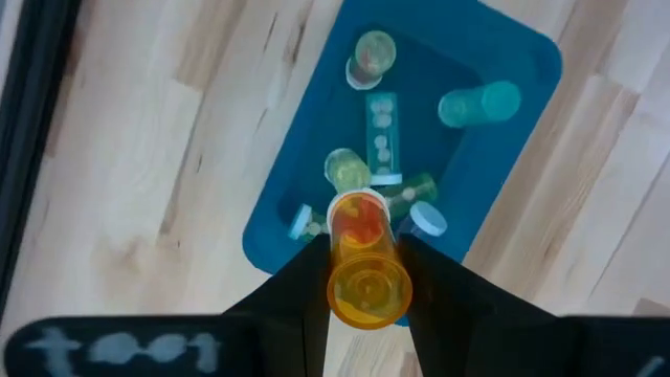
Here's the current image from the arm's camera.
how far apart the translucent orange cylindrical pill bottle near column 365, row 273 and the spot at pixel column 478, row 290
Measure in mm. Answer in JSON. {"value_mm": 28}
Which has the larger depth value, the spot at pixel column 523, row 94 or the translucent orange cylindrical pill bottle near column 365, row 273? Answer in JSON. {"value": "spot at pixel column 523, row 94"}
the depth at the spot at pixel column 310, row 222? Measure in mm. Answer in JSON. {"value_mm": 242}
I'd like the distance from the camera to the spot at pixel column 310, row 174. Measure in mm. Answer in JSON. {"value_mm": 255}
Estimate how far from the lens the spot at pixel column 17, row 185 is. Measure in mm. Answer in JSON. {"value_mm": 241}
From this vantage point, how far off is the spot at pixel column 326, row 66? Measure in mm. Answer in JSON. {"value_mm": 239}
